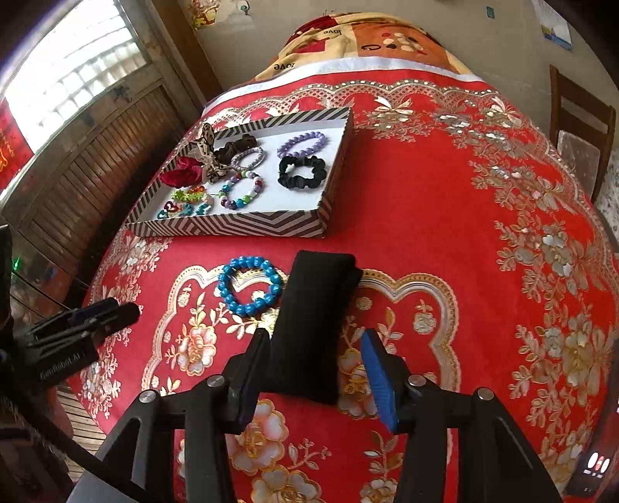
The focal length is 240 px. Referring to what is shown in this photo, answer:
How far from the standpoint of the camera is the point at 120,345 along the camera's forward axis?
222 mm

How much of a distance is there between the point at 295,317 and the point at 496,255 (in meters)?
0.18

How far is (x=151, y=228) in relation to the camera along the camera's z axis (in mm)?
275

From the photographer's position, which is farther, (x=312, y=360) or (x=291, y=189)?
(x=291, y=189)

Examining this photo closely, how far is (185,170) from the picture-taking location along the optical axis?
0.34m

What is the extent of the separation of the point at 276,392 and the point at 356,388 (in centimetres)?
5.4

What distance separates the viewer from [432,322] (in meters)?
0.15

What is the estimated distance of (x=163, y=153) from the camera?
582 mm

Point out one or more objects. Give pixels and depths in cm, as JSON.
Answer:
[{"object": "black oblong padded block", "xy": [313, 317], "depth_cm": 15.2}]

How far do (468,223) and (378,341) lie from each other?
0.16 meters

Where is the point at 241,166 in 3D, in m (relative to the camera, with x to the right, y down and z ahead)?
(-0.102, -0.157, 0.311)

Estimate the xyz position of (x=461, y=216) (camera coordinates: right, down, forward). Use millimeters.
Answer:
(143, -56, 191)

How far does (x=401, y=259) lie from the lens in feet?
0.61

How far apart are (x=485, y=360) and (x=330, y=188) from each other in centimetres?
19.6

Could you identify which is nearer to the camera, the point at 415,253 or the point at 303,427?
the point at 303,427

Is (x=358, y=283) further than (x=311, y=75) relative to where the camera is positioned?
No

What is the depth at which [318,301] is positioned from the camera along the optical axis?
157 mm

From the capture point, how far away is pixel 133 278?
0.28 m
